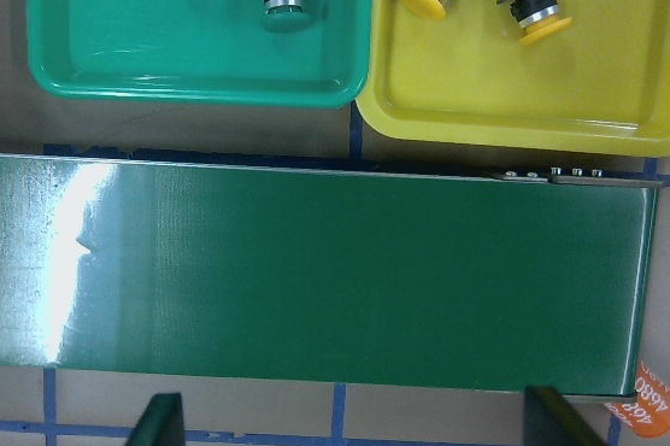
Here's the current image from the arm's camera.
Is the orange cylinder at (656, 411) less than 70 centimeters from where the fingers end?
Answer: Yes
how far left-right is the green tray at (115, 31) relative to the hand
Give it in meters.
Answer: 0.160 meters left, more or less.
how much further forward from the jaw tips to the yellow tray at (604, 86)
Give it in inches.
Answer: The yellow tray at (604, 86): 11.4 inches.
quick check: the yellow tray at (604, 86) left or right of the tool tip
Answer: Right for the yellow tray at (604, 86).
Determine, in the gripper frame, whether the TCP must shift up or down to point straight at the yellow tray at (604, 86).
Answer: For pointing at the yellow tray at (604, 86), the required vertical shift in the gripper's own frame is up.
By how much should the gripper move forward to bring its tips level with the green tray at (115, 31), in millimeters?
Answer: 284 millimeters ahead.
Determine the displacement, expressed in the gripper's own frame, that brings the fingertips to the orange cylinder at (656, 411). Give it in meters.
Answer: It's 0.266 meters right, 0.143 meters down and 0.274 meters forward in the gripper's frame.
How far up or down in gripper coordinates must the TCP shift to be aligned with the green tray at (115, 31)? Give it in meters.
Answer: In the gripper frame, the vertical correction needed to align with the green tray at (115, 31) is 0.155 meters up.
